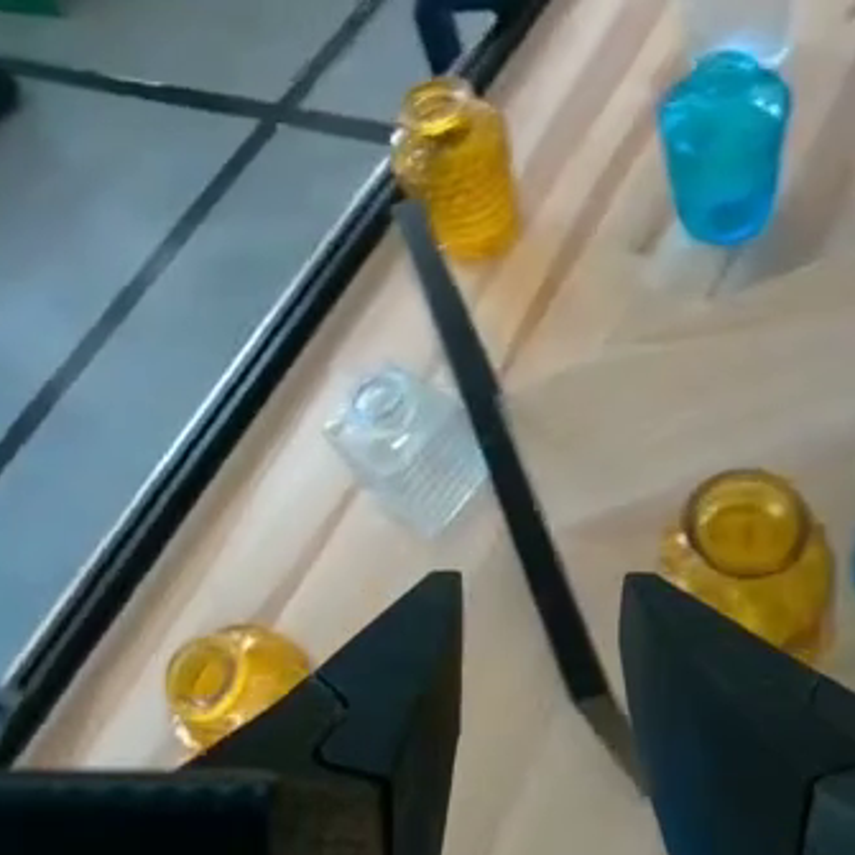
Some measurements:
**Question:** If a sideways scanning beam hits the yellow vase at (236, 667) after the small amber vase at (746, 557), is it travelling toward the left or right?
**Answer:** Left

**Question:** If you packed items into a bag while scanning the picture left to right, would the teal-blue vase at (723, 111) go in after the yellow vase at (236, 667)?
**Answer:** Yes

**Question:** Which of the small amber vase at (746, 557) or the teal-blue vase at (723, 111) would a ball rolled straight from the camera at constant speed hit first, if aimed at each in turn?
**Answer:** The small amber vase

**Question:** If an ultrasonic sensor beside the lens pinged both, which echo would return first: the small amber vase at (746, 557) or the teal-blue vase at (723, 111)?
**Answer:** The small amber vase

